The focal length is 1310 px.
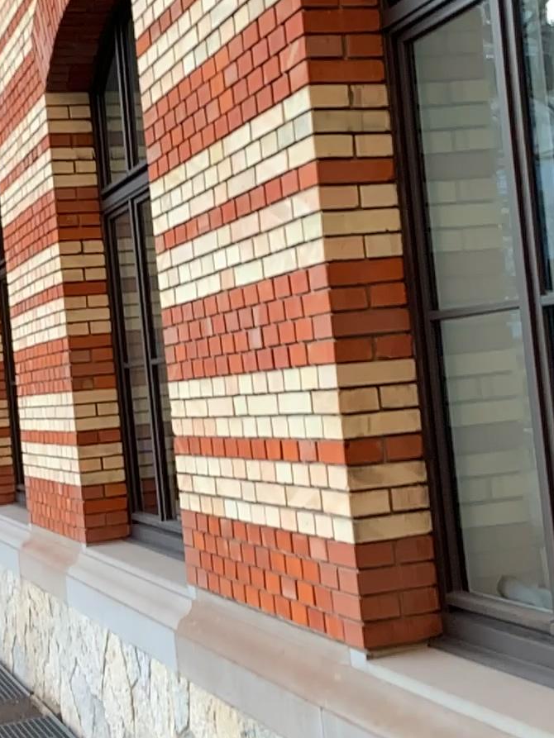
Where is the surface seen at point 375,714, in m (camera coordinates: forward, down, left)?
(3.42, 0.88, -0.25)

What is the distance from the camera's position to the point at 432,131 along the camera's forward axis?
3.84m

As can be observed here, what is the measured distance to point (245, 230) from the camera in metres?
4.16

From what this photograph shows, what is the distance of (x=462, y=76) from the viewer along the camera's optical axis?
379cm

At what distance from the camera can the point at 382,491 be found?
363cm

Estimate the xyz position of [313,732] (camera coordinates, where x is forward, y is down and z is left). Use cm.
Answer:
(374, 102, -10)

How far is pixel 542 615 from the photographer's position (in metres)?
3.28

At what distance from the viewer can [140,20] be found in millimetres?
4862

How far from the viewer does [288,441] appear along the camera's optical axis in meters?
3.93

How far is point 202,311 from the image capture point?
4554mm

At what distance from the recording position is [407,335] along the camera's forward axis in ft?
12.2
